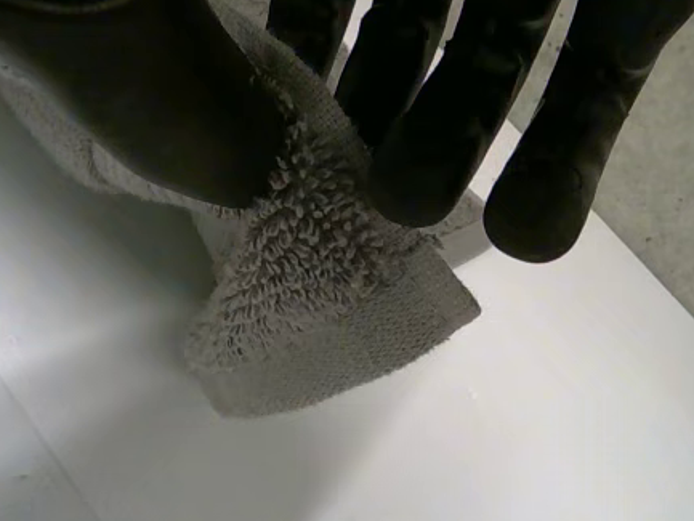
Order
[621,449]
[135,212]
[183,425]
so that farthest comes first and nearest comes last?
[621,449], [135,212], [183,425]

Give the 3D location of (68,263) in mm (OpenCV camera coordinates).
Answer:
(-98, 1, 218)

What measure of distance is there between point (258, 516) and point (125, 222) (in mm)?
122

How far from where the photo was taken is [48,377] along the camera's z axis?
0.189m

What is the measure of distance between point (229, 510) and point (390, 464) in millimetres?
75

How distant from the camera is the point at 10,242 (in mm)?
209

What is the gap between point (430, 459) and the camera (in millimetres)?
265

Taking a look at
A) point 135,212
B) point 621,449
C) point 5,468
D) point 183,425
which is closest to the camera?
point 5,468

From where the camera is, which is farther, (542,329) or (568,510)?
(542,329)

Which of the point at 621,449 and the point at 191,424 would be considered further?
the point at 621,449

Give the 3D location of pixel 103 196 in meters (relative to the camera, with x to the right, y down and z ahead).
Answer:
(-0.096, -0.025, 0.248)

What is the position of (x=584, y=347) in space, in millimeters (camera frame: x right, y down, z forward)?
(154, 56, 413)

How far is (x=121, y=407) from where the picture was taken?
0.647 feet

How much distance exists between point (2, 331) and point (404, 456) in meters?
0.156

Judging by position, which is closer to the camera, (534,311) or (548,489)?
(548,489)

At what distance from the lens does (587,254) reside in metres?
0.524

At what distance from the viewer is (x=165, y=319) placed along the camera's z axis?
0.750ft

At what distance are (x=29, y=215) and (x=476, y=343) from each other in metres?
0.225

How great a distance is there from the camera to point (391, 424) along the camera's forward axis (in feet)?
0.868

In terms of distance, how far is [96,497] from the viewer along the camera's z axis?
0.176 meters

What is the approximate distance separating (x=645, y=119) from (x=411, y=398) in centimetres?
41.4

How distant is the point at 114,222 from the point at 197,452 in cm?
9.6

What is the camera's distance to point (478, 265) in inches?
15.60
